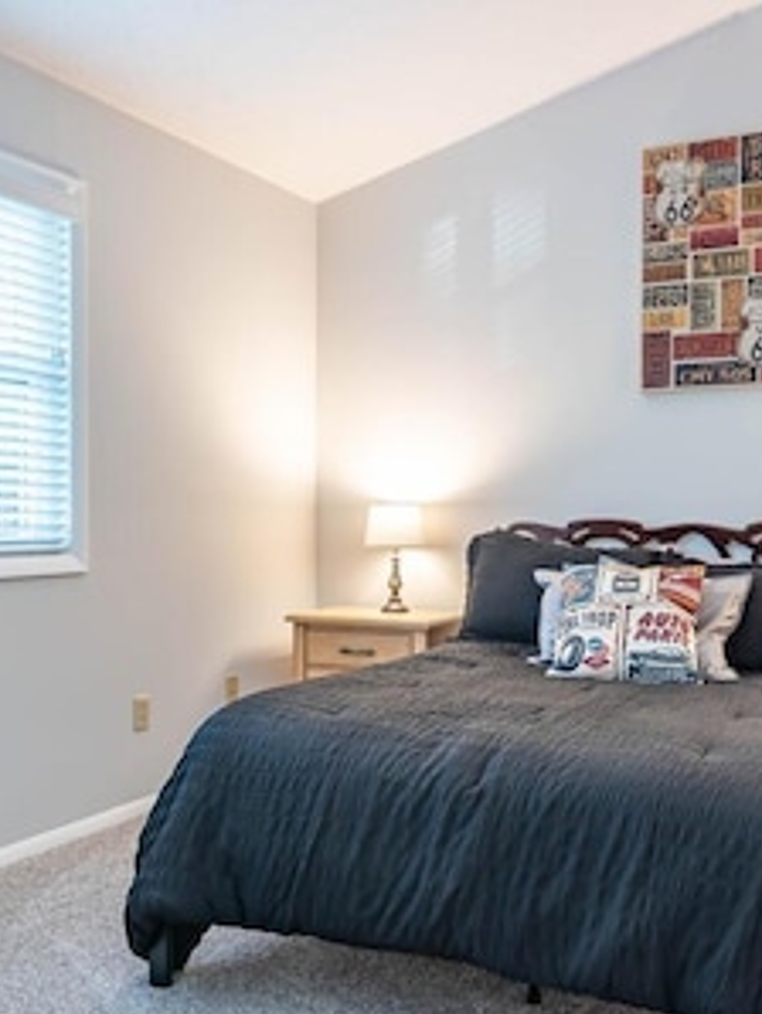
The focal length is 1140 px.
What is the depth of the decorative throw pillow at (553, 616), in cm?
339.5
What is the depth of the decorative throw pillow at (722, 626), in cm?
333.0
